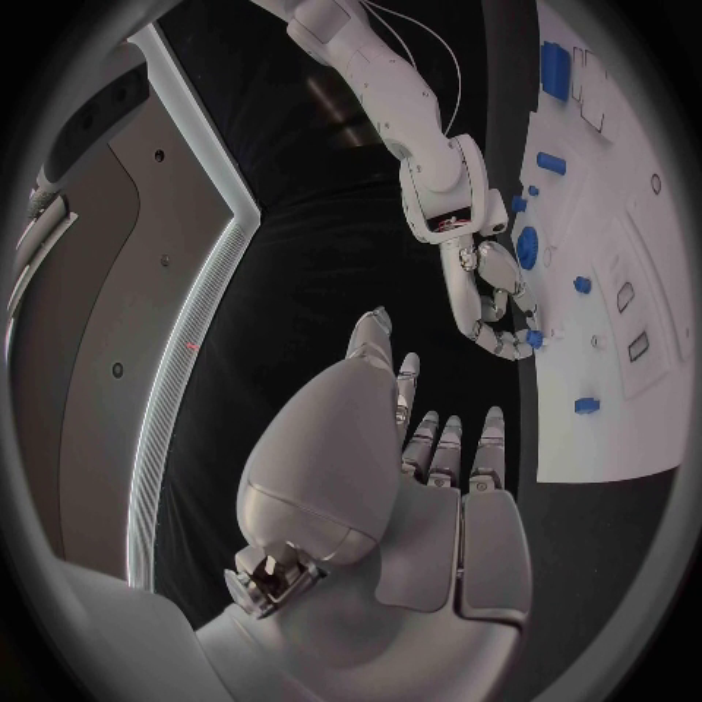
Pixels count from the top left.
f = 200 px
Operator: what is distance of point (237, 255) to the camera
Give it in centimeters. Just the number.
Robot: 116.2
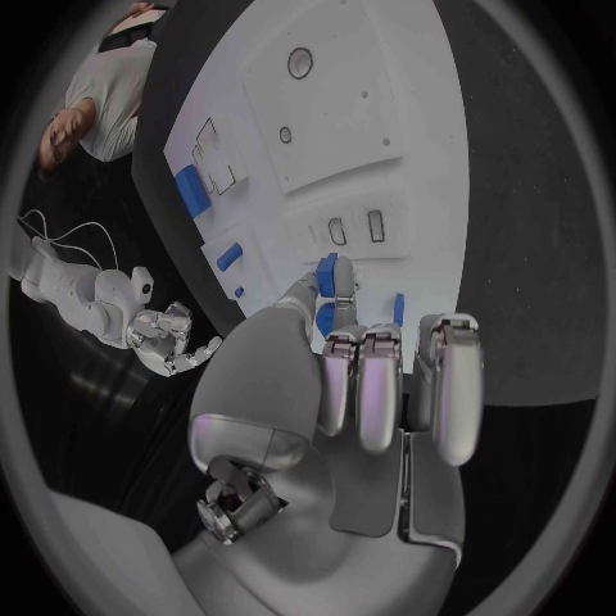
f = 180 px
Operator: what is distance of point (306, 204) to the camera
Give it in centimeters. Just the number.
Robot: 15.7
